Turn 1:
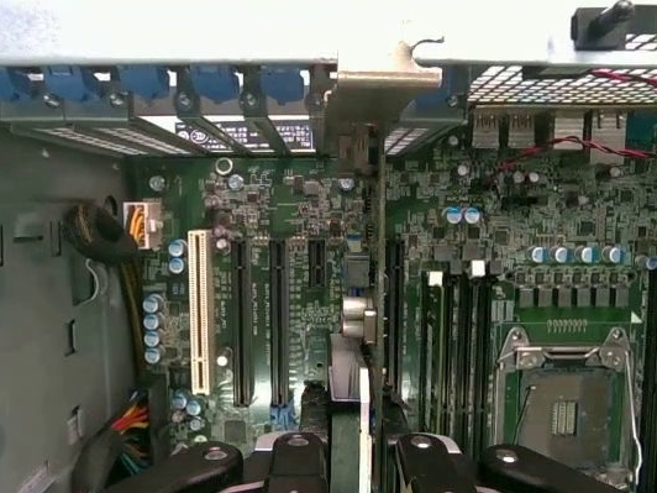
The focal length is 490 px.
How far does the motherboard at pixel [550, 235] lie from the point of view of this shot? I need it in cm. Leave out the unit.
26.0
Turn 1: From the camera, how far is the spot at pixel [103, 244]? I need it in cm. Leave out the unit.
19.9
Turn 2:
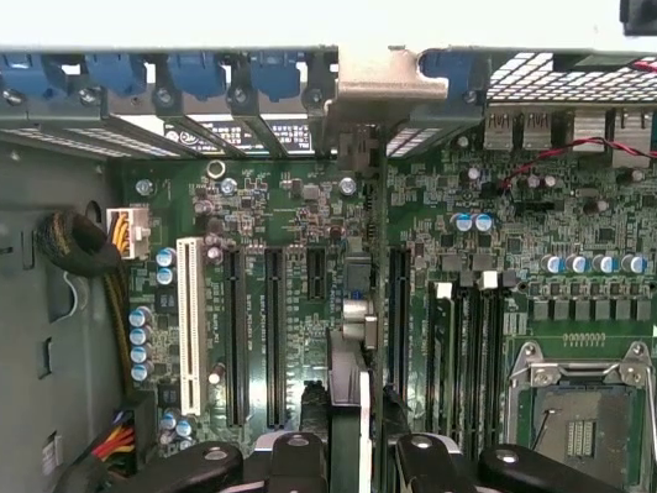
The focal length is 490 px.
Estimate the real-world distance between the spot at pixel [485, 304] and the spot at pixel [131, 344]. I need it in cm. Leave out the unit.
17.7
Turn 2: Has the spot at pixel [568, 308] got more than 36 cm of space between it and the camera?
no
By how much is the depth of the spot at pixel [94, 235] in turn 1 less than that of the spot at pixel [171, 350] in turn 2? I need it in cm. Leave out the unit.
4.7
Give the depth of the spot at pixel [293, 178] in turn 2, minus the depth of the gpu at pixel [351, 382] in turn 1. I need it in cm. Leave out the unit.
10.4
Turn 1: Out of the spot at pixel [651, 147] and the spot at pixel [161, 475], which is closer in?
spot at pixel [161, 475]
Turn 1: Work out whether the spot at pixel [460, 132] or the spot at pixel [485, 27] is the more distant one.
spot at pixel [460, 132]
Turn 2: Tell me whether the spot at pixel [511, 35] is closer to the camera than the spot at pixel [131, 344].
yes
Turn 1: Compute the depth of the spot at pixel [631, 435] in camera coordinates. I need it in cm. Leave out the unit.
26.6
